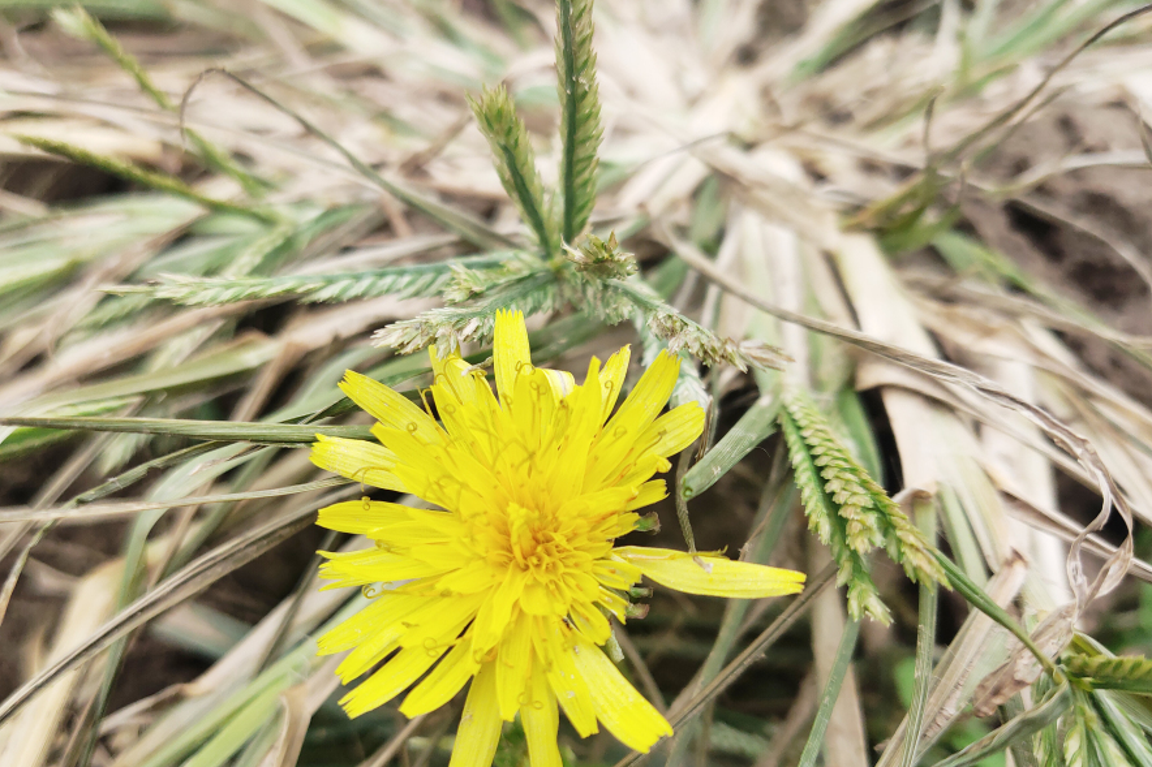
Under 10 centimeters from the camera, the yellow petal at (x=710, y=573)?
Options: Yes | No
Yes
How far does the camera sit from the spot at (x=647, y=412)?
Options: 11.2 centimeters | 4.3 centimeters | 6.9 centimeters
6.9 centimeters
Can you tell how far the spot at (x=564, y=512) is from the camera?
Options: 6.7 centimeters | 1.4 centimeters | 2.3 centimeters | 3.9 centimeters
6.7 centimeters
